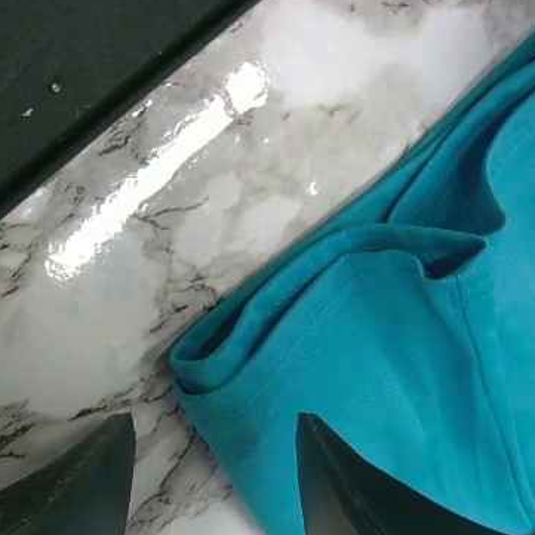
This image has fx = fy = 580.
Quick one: fingertip distance to the fabric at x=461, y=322 (millimetres)? Return JSON.
Answer:
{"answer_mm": 82}
